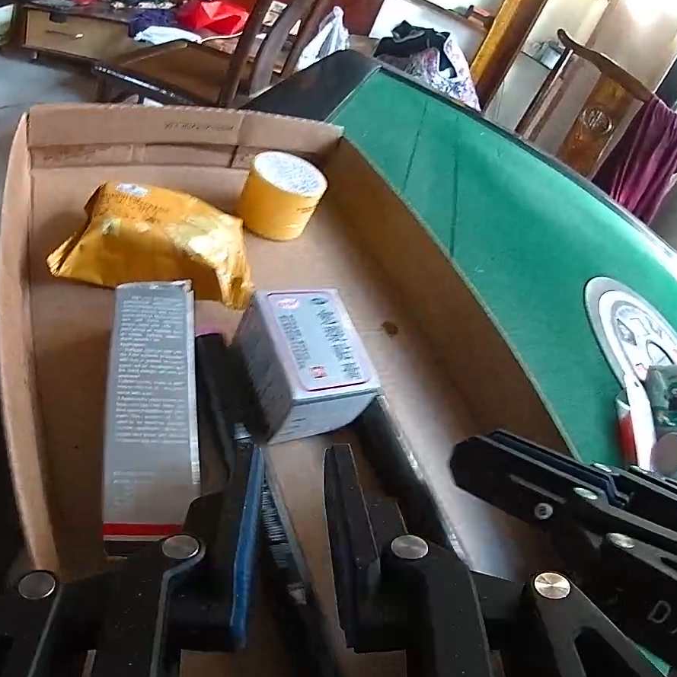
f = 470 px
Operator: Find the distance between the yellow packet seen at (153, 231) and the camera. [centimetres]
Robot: 17.4 cm
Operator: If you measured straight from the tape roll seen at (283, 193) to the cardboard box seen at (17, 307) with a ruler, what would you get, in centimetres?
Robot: 13.6 cm
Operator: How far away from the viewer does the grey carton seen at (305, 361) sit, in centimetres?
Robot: 15.4 cm
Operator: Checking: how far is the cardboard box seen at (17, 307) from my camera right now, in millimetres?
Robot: 147 mm
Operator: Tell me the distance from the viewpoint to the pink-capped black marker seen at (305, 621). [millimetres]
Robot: 125 mm
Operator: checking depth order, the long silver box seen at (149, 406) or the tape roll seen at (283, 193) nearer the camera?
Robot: The long silver box
